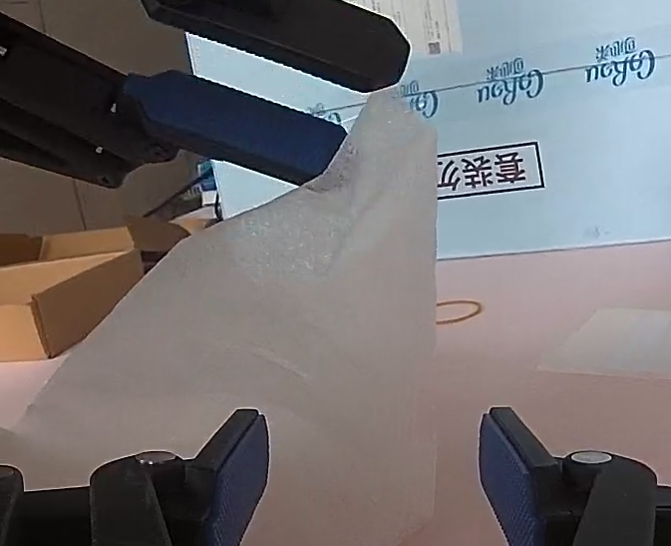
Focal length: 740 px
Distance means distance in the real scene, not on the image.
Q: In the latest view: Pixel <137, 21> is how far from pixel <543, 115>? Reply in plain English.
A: Roughly 2.53 m.
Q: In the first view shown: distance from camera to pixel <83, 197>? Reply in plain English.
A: The camera is 2.44 m from pixel <83, 197>.
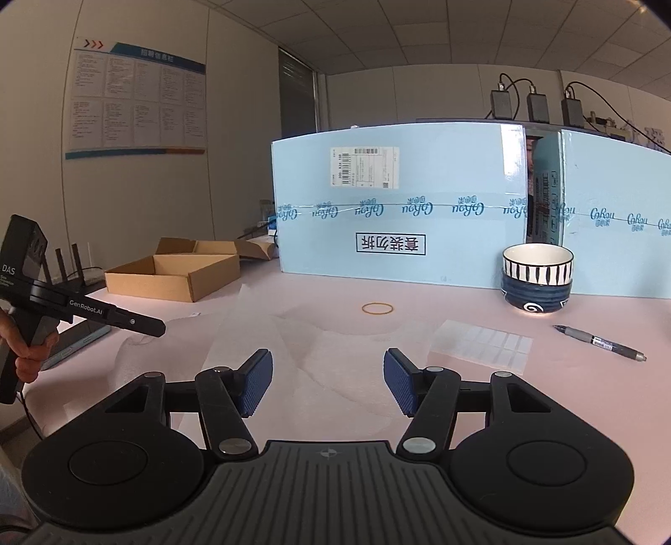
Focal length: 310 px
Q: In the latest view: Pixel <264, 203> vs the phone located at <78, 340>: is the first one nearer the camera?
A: no
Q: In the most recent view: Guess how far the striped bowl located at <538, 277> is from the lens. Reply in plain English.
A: 0.34 m from the camera.
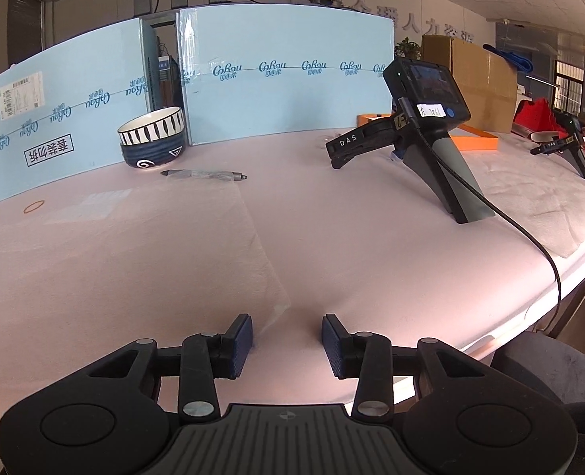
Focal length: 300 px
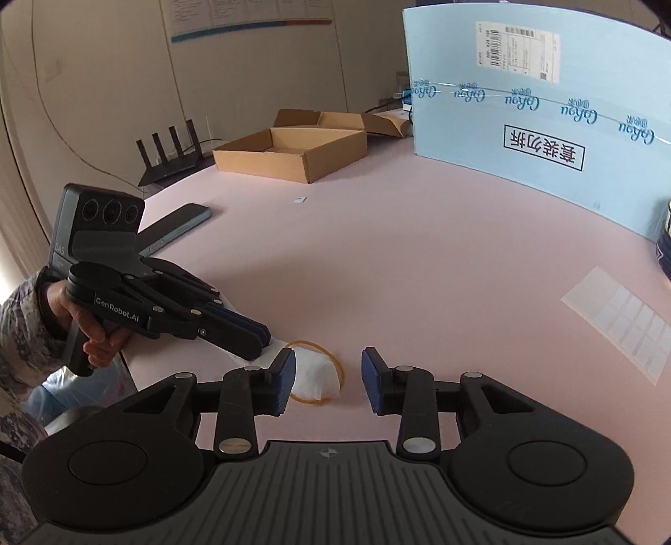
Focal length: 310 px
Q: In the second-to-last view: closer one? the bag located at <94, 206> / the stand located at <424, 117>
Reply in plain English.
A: The stand is the nearer one.
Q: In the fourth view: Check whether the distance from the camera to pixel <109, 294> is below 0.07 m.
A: no
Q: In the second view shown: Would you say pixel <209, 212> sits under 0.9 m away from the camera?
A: no
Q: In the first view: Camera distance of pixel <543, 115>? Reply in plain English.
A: Estimated at 0.55 m.
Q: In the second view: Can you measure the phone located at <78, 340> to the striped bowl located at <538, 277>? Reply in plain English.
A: It's about 0.64 m.
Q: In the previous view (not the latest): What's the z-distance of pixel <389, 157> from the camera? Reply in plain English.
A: Its depth is about 0.45 m.
